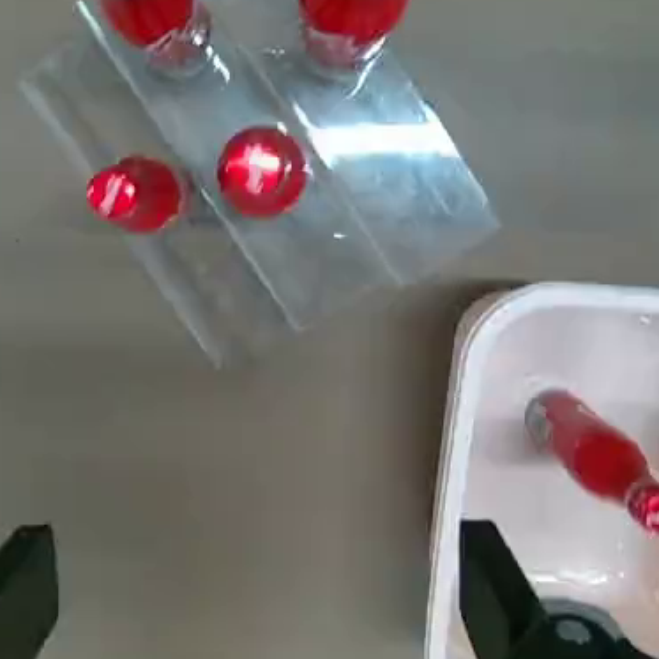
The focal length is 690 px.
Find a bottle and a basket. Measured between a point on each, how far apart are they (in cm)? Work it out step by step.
Bottle: pixel (598, 458), depth: about 48.8 cm
Basket: pixel (451, 481), depth: about 47.0 cm
Gap across the image: about 11.0 cm
Depth gap = 48.8 - 47.0 = 1.8 cm
Distance = sqrt(gap across the image^2 + depth gap^2) = sqrt(11.0^2 + 1.8^2) = 11.1 cm
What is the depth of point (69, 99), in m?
0.57
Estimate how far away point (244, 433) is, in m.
0.61
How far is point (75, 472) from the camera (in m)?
0.62
